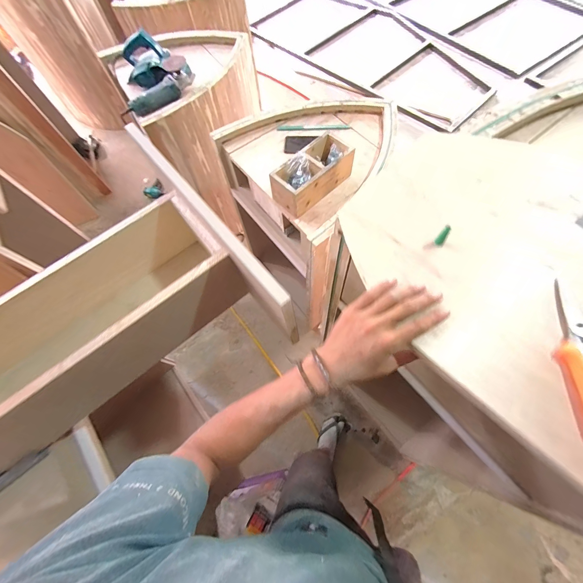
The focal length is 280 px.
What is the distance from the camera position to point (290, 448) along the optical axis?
145.9 cm

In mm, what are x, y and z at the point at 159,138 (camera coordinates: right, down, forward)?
(-534, -616, 1126)

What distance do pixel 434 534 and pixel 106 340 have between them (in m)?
1.57

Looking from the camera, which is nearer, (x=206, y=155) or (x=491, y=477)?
(x=491, y=477)

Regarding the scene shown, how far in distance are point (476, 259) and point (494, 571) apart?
1568 mm

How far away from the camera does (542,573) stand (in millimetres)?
1146

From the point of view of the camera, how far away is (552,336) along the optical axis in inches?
13.02

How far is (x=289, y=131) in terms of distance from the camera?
106.8cm

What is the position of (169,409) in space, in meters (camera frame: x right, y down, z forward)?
(-0.680, 0.656, 1.555)

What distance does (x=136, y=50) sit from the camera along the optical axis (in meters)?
1.13

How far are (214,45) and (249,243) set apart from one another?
3.307 ft

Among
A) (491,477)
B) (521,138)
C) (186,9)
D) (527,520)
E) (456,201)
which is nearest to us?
(456,201)

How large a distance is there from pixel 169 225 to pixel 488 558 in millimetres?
1787

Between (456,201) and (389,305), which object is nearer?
(389,305)

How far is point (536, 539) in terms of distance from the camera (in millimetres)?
1183

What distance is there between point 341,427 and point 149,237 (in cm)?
123.1

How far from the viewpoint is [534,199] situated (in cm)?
41.4

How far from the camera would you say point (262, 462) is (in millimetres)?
1468

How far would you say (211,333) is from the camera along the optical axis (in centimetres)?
173.4

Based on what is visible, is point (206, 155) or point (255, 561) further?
point (206, 155)

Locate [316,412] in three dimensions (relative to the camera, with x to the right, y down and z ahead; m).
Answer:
(0.133, 0.642, 1.485)

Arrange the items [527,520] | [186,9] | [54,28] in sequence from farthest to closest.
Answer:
[54,28]
[186,9]
[527,520]

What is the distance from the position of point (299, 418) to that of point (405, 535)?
26.05 inches
